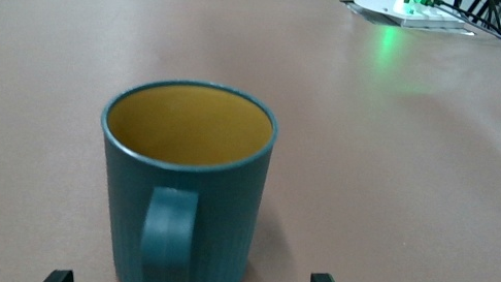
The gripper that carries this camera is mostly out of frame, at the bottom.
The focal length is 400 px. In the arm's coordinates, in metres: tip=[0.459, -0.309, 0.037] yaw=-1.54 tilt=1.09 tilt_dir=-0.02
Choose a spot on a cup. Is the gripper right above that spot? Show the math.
Cup: at (189, 144)
Spot straight below the gripper: (193, 279)
Offset right in the picture ≈ -0.007 m
Offset up in the picture ≈ 0.088 m
Picture right, in the arm's axes = (cos(yaw), sin(yaw)) = (cos(-1.54), sin(-1.54)) = (0.031, -1.000)
Picture up, in the arm's axes = (-sin(yaw), cos(yaw)) = (1.000, 0.031)
Move = offset right · picture right + offset up · picture up = -0.007 · (0.031, -1.000) + 0.088 · (1.000, 0.031) = (0.088, 0.010) m
New position = tip + move = (0.459, -0.309) + (0.088, 0.010) = (0.547, -0.299) m
Distance to move = √(0.088² + 0.010²) = 0.089 m
Lined up (within 0.02 m)? 0.089 ≥ 0.02, so no
